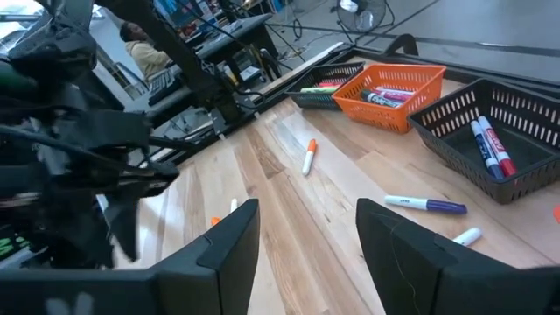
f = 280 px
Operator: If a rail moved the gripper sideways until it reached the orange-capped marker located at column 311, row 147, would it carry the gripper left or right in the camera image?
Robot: Right.
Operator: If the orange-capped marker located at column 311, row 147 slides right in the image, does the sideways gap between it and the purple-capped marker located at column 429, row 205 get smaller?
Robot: Yes.
